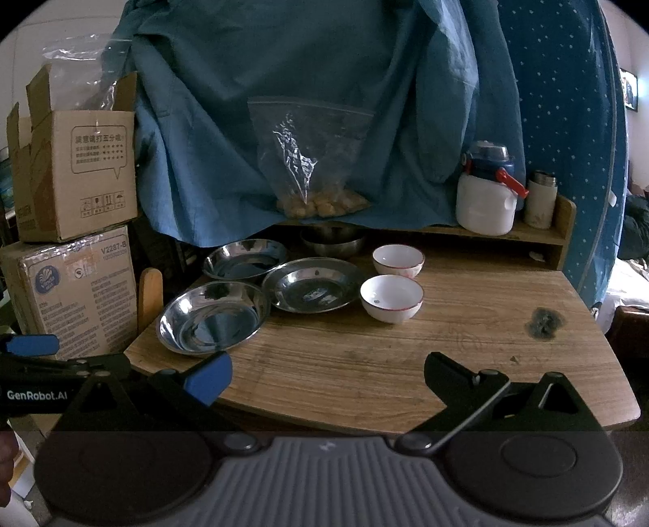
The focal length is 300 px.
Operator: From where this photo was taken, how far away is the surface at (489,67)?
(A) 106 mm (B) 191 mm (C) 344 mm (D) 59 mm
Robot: (C)
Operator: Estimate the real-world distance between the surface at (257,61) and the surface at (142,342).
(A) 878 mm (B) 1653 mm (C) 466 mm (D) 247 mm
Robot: (C)
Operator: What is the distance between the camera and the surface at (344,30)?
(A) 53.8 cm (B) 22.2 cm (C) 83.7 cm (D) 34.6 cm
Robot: (D)
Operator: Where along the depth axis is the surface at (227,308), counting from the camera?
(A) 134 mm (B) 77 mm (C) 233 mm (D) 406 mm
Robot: (D)
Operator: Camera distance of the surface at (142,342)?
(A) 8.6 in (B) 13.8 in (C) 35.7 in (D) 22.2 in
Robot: (B)
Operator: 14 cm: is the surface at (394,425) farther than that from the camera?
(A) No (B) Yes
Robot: (B)
